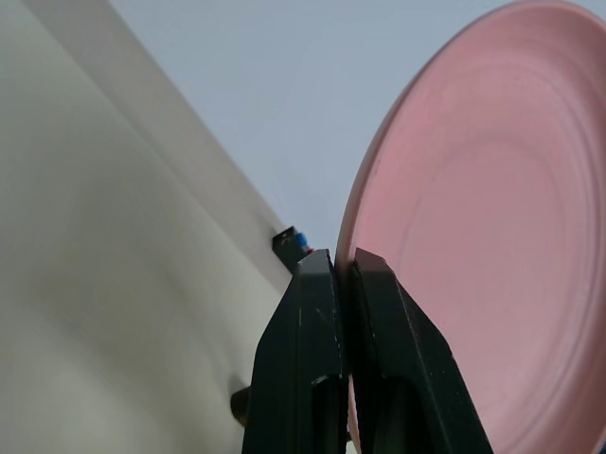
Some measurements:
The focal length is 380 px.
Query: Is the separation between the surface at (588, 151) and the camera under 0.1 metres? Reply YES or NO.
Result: NO.
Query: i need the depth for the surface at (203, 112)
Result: 0.627 metres.
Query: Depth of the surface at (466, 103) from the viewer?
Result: 0.136 metres.
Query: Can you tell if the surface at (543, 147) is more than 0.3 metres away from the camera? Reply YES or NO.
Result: NO.
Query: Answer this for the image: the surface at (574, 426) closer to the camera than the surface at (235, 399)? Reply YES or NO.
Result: YES.
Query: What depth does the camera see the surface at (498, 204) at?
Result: 0.155 metres.
